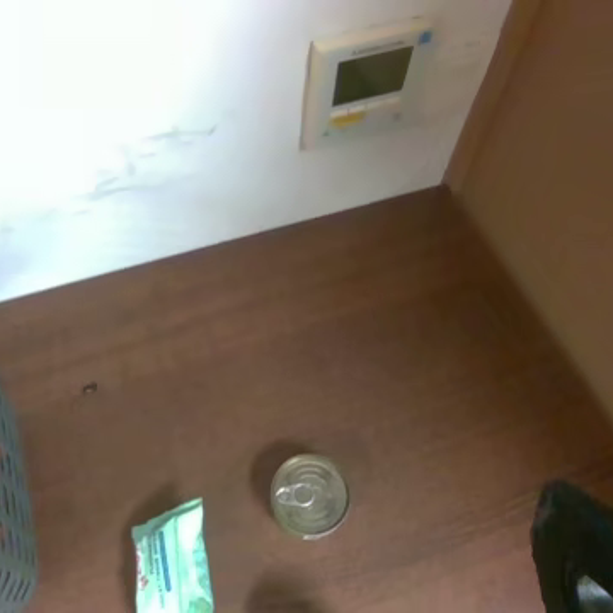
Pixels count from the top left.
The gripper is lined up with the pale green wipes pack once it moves 76mm left and 331mm down.
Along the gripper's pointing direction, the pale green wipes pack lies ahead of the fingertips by 277mm.
